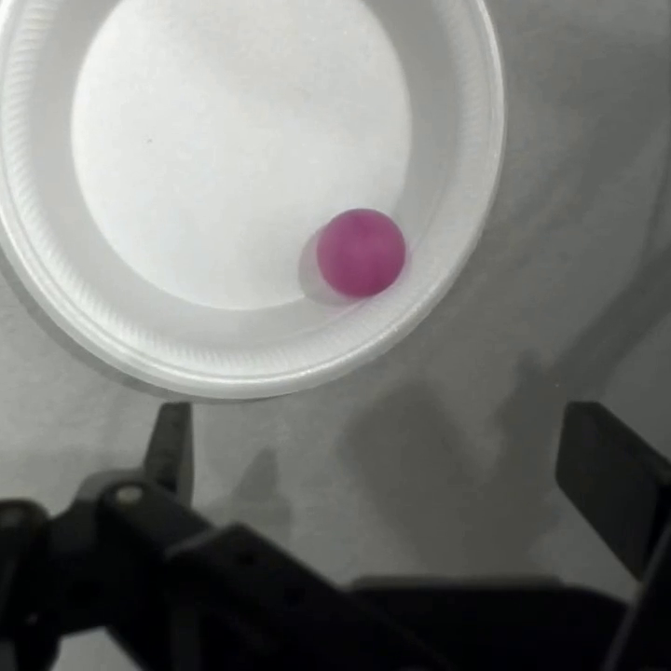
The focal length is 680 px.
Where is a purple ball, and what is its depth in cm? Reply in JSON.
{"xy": [361, 243], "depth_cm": 30.7}
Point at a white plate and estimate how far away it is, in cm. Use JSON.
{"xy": [195, 122], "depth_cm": 30.4}
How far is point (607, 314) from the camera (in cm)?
37.4
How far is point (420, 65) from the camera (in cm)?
31.5
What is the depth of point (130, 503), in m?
0.113
